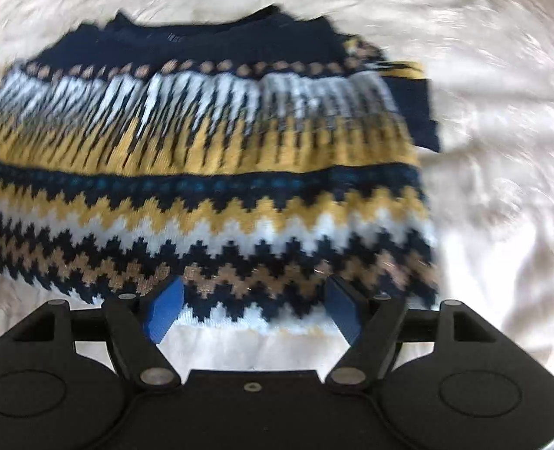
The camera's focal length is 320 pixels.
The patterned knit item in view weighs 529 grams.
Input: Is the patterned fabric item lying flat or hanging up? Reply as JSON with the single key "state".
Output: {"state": "lying flat"}
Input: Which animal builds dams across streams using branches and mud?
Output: The beaver
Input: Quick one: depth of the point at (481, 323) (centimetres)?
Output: 7.4
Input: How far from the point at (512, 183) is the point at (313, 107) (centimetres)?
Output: 16.1
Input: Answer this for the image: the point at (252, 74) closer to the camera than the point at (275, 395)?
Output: No.
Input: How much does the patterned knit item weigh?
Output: 529 grams
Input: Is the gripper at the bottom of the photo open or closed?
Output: The gripper is open.
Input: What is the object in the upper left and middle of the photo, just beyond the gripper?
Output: It is a patterned piece of clothing that looks like a sweater.
